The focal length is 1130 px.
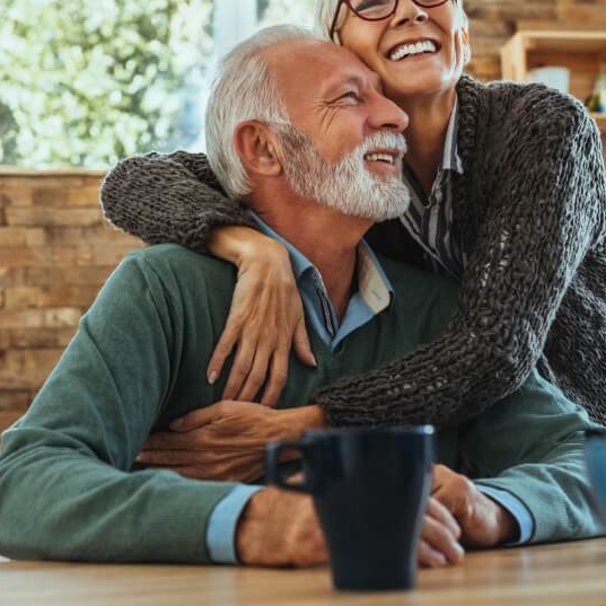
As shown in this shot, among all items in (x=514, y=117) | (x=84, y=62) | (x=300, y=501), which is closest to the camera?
(x=300, y=501)

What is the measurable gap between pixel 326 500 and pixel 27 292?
9.63 ft

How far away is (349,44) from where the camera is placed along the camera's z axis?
1.72 metres

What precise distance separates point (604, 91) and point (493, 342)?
8.61 feet

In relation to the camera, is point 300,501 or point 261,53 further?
point 261,53

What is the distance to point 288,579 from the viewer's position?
0.82 meters

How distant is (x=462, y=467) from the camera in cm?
151

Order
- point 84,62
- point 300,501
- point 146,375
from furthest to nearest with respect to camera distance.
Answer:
point 84,62
point 146,375
point 300,501

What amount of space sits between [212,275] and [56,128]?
2.41 m

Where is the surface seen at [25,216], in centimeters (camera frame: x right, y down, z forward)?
(-88, -27, 357)

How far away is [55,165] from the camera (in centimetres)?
368

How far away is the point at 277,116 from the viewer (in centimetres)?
162

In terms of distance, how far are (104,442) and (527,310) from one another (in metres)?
0.54

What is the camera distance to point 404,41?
1.66 meters

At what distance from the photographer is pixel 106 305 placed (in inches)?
53.9

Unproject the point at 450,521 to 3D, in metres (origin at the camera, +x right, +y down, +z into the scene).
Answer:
(0.12, 0.18, 0.93)

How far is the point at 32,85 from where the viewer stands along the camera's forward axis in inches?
146

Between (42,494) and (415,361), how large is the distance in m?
0.50

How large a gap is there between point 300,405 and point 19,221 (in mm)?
2330

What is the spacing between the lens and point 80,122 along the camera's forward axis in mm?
3713

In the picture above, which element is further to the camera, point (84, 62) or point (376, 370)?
point (84, 62)

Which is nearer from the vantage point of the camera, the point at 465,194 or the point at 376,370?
the point at 376,370

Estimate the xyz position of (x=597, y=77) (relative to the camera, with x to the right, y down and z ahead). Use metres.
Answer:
(1.02, -0.78, 3.92)
